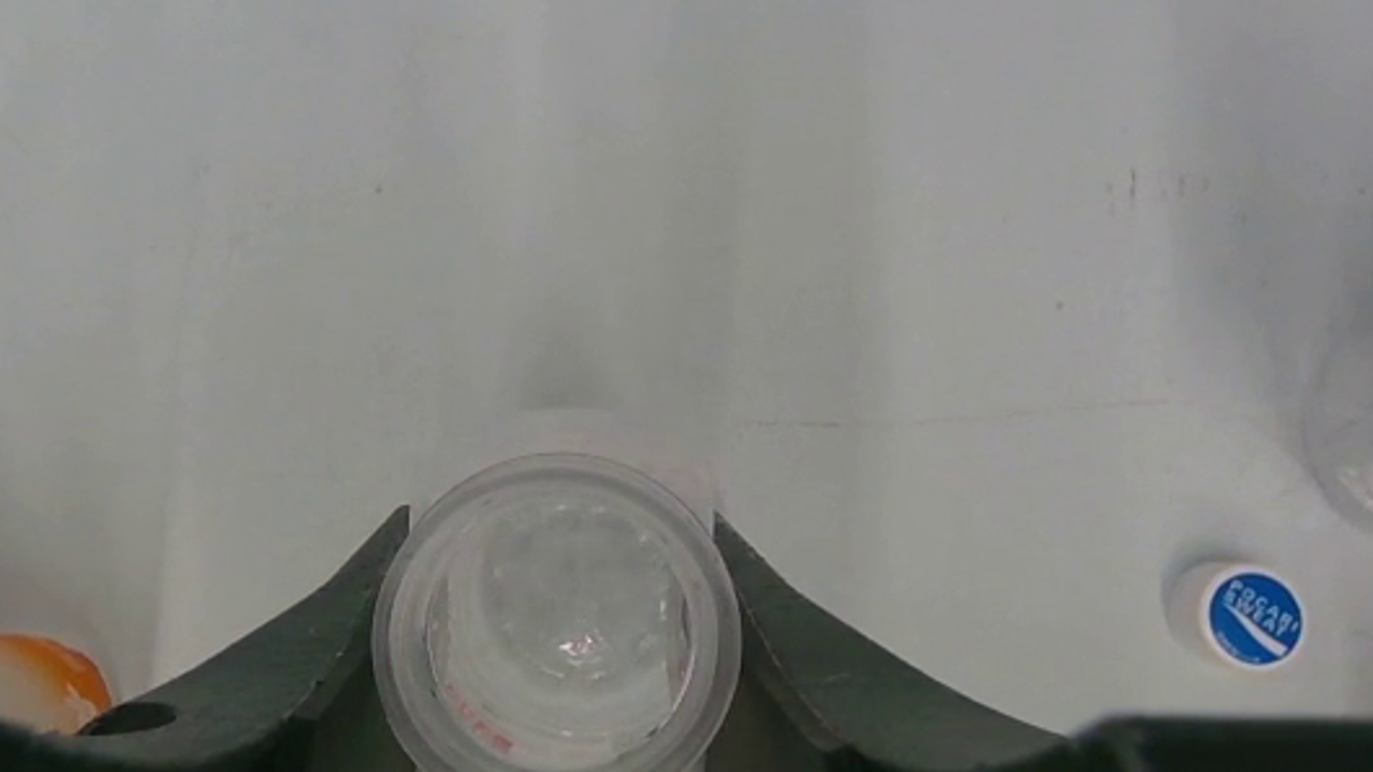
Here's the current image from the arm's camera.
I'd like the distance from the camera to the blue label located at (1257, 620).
0.274 m.
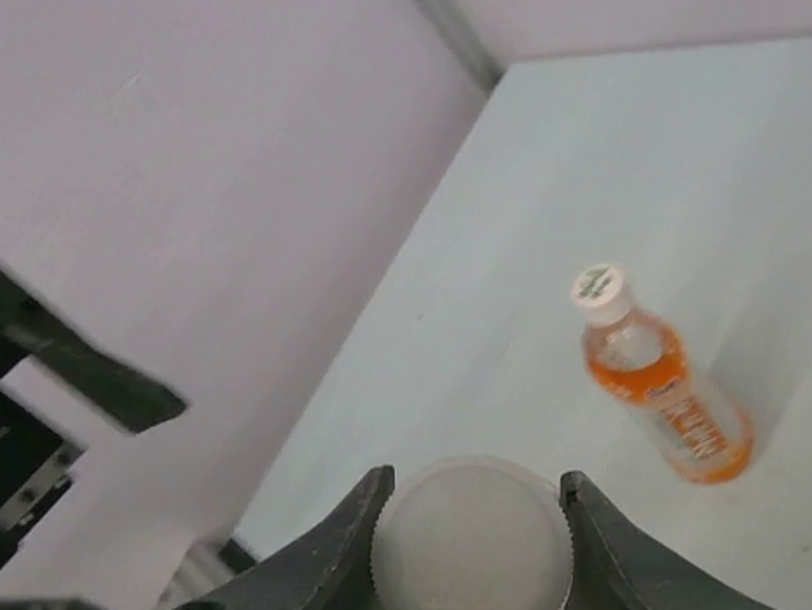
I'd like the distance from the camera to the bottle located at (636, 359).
0.370 m.
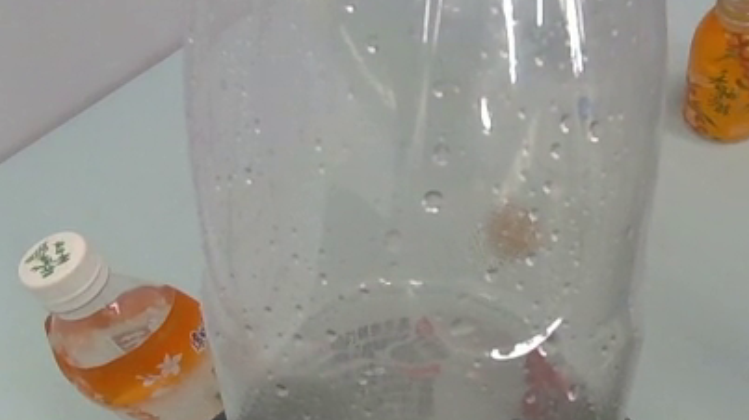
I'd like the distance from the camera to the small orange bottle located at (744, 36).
0.471 m.
